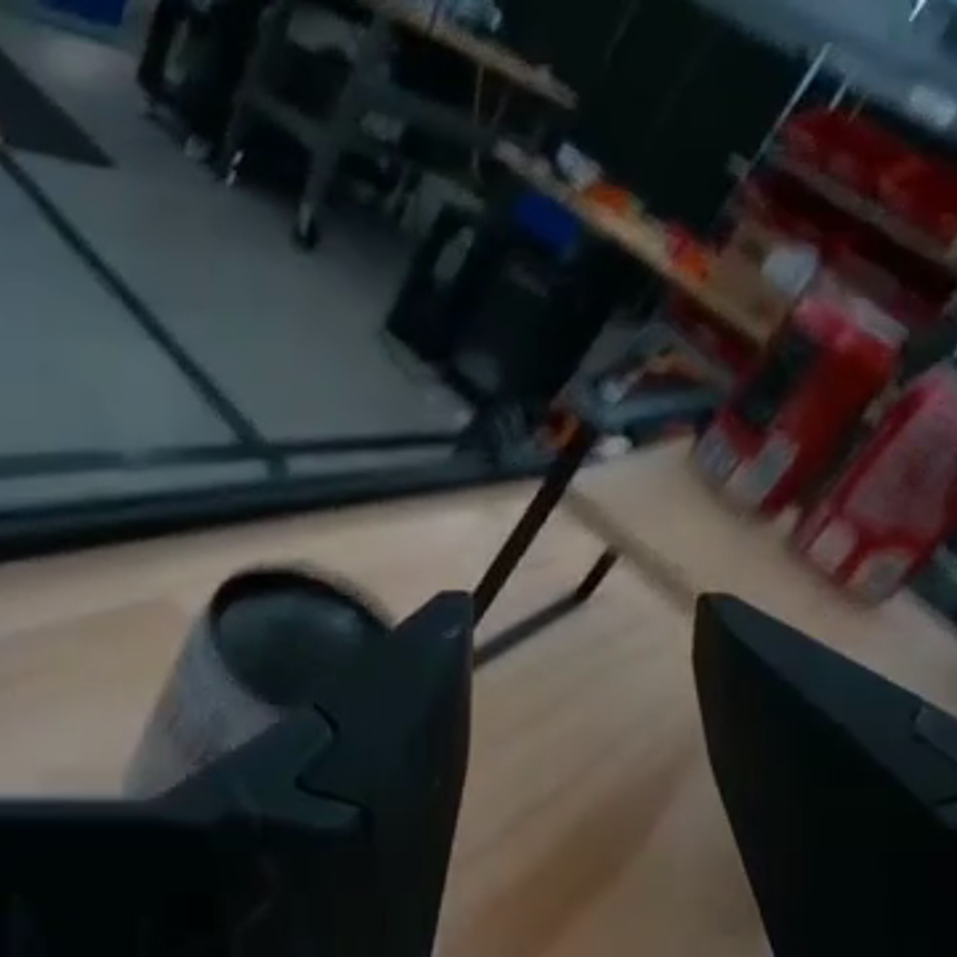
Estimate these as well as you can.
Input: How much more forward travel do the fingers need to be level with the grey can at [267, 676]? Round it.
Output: 8 cm.
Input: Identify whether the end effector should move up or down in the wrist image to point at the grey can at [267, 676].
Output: Down.
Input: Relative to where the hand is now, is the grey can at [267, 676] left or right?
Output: Left.
